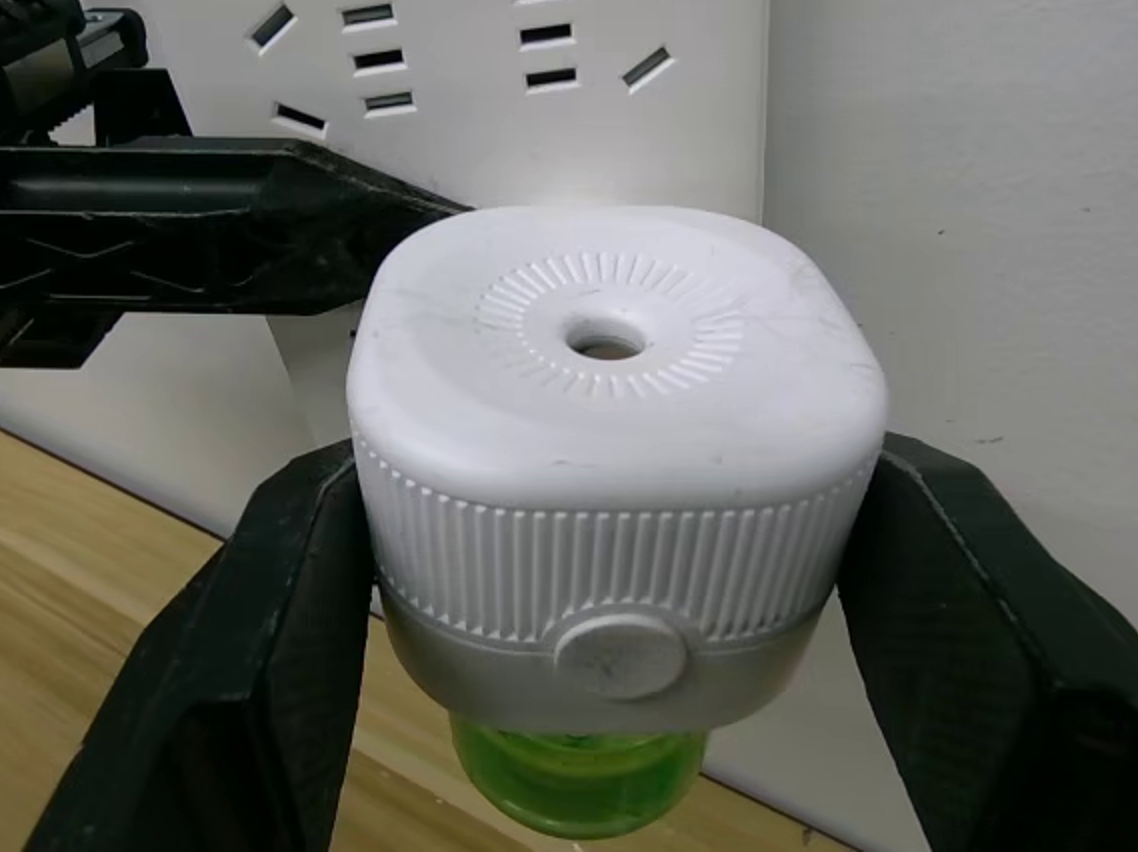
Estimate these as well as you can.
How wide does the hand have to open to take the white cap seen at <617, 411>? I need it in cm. 5.0 centimetres
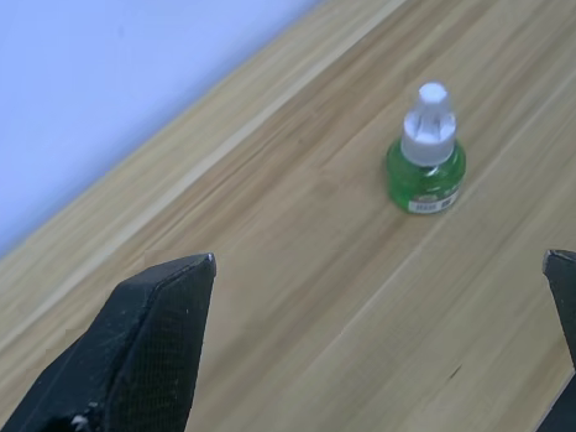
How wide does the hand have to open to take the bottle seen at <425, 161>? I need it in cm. 3.8 centimetres
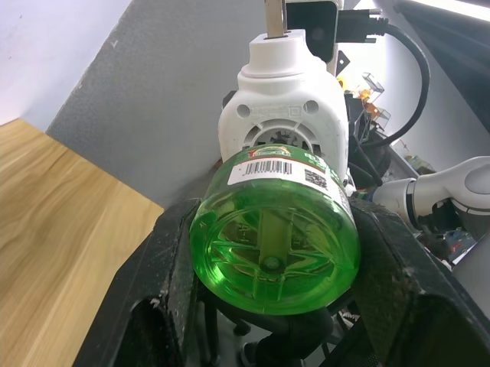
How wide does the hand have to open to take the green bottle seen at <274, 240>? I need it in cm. 4.0 centimetres
